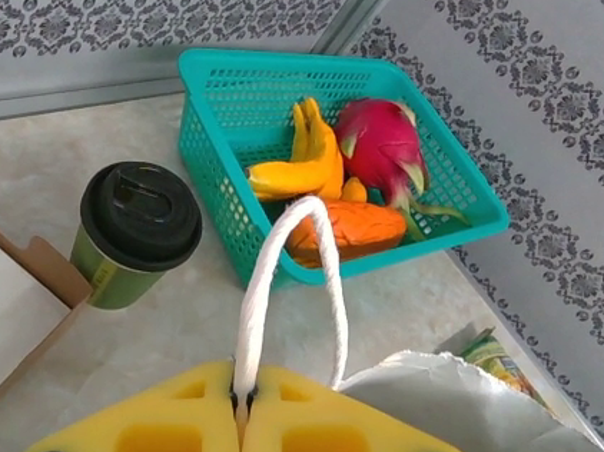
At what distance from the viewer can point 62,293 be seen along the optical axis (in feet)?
1.38

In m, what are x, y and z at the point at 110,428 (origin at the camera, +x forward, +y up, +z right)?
(0.070, -0.025, -0.024)

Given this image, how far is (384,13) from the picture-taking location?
808mm

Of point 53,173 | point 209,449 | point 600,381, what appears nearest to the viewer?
point 209,449

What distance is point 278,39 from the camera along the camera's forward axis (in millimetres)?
781

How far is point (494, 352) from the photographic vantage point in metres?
0.65

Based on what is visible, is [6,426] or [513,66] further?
[513,66]

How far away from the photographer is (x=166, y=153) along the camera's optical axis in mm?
587

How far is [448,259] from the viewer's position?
75.1 cm

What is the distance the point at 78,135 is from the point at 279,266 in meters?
0.25

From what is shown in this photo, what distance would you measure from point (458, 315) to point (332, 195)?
0.21m

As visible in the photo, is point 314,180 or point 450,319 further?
point 450,319

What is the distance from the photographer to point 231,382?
8.5 cm

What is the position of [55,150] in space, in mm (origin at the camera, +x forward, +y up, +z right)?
(512, 71, -235)

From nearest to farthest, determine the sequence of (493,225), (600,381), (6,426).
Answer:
(6,426)
(493,225)
(600,381)

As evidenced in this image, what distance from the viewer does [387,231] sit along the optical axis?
574 mm

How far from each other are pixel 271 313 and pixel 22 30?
0.35 m

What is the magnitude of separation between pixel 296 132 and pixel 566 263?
38.0cm

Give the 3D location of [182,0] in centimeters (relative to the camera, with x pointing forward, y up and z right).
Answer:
(58.8, 24.5, -12.9)

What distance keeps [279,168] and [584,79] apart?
0.39 meters

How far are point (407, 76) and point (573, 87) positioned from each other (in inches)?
7.51

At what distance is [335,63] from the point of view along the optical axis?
66.5cm

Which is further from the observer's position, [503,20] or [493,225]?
[503,20]
